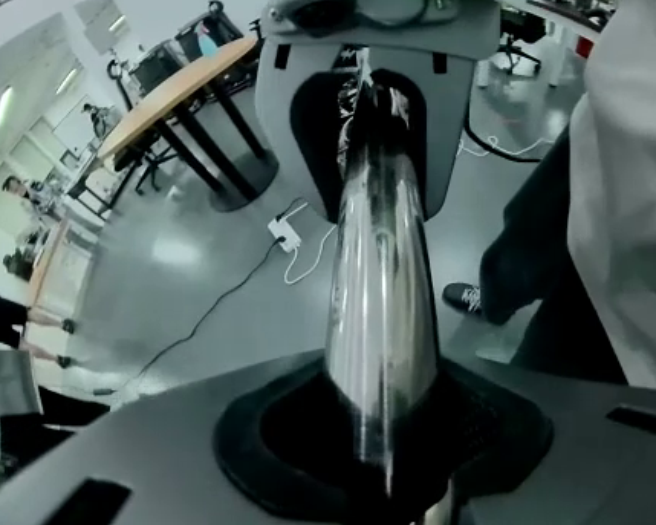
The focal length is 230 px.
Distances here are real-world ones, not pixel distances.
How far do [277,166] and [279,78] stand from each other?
159.7 centimetres

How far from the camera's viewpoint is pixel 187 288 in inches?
53.65

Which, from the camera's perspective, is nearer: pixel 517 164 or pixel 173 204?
pixel 517 164

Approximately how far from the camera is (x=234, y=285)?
123.6 centimetres

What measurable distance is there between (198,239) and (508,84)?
2.692m

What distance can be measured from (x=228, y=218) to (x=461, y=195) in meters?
1.408

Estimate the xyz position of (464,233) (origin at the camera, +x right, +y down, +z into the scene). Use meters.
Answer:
(0.606, -0.123, 0.911)

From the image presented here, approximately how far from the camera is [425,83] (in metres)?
0.077

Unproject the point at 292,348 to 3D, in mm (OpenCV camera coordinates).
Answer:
(-155, 365, 987)

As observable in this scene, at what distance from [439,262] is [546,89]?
1.940 meters

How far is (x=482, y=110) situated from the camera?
1169 mm

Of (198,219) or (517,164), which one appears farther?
(198,219)

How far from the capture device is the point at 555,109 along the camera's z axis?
3.136 feet

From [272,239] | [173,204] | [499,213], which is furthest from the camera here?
[173,204]

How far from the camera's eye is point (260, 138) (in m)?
1.819

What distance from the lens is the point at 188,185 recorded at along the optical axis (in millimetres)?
1900

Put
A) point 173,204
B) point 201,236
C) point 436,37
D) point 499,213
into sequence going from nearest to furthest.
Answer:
point 436,37 < point 499,213 < point 201,236 < point 173,204

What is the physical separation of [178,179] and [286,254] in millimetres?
1684

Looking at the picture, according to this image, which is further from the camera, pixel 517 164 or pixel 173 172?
pixel 173 172

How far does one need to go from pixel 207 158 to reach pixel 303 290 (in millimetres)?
1777

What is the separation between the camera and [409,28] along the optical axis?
63 mm

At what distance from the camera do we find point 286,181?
1.446 metres

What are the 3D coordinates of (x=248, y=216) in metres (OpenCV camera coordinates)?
(-0.500, -0.277, 1.427)
